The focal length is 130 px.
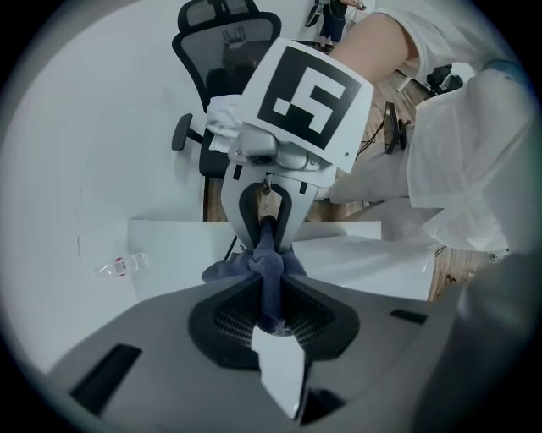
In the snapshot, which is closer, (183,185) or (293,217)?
(293,217)

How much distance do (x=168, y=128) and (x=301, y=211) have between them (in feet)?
3.030

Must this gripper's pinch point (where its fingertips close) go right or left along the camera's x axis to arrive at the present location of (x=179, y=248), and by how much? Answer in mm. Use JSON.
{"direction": "left", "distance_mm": 315}

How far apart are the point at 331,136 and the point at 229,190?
10.2 centimetres

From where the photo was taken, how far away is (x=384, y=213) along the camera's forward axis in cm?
35.0

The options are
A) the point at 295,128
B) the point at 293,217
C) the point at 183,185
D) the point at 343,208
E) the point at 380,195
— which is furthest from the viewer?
the point at 343,208

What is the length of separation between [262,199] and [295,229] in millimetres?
937

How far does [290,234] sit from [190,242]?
36.6 centimetres

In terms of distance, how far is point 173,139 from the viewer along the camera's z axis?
1.703 ft

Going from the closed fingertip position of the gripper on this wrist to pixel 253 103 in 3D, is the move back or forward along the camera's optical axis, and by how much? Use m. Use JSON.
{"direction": "back", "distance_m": 0.045}

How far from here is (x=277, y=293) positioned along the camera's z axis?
0.299 feet

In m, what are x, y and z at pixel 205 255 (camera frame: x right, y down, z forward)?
(-0.205, 0.133, 0.369)

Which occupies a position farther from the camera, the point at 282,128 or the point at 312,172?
the point at 312,172

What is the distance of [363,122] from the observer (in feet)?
0.205

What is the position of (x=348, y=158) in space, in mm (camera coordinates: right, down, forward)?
(57, -40, 80)

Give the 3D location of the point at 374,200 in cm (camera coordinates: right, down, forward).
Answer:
(40.9, -5.2, 41.6)

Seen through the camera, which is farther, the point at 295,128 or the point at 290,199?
the point at 290,199

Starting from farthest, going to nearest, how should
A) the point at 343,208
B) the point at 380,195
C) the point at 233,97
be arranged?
the point at 343,208
the point at 233,97
the point at 380,195

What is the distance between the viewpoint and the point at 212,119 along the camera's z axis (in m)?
0.607

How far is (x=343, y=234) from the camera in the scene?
35.6 centimetres

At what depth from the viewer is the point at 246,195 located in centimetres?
13.2

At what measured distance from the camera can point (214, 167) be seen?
2.235 feet

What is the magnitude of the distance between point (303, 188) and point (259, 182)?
0.147 feet

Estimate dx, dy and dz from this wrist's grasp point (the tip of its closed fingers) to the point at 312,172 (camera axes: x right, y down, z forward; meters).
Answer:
(0.032, -0.093, 0.005)

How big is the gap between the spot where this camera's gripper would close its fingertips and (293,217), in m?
0.059

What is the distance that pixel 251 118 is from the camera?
0.071 m

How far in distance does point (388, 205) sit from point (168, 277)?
32.70 inches
